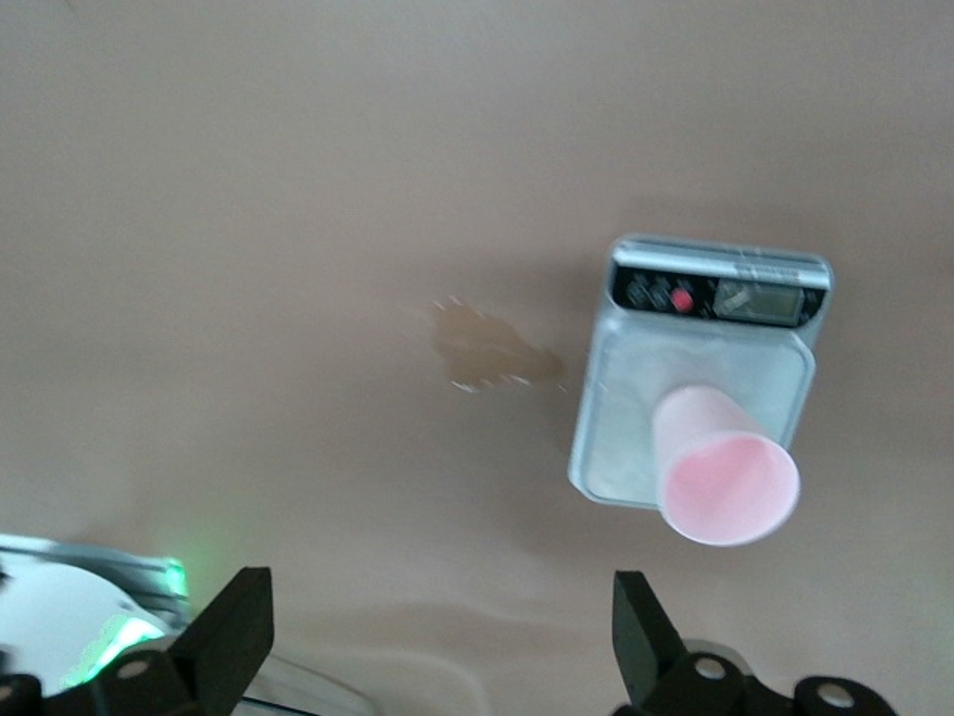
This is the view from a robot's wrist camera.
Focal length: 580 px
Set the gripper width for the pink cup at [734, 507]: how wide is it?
7.3 centimetres.
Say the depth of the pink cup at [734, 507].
34.6 centimetres.
